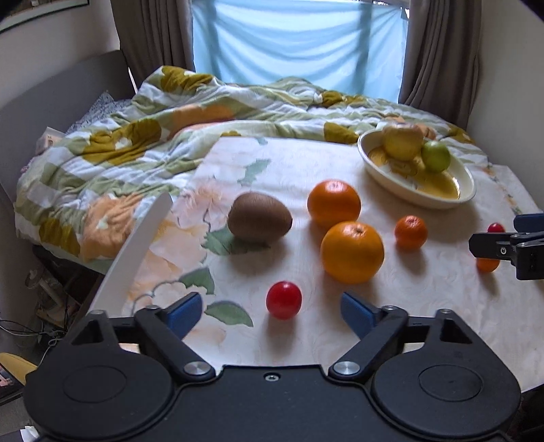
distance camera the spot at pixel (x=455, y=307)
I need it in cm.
It's 19.4 centimeters away.

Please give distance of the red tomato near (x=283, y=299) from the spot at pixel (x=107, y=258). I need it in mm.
It comes to 562 millimeters.

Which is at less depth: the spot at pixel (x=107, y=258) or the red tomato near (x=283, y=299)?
The red tomato near (x=283, y=299).

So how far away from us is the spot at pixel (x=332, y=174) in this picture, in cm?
It's roughly 33.5 centimeters from the lens.

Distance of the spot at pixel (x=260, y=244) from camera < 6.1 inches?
no

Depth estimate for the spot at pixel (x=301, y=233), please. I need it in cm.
The camera is 26.3 centimeters from the spot at pixel (x=301, y=233).

